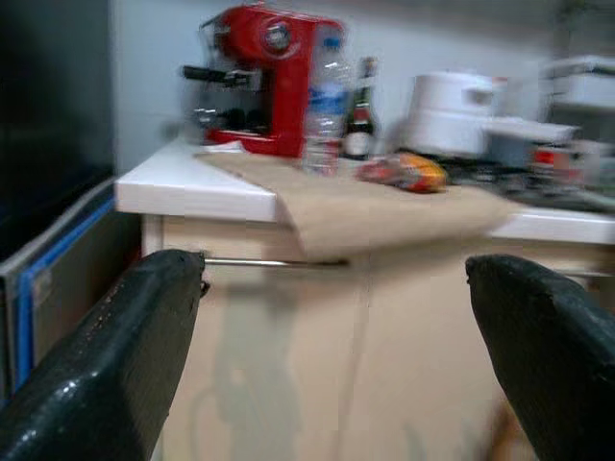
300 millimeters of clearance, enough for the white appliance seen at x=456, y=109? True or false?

True.

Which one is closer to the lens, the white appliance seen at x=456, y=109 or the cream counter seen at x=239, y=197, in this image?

The cream counter.

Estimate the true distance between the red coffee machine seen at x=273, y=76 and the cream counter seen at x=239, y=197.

416 millimeters.

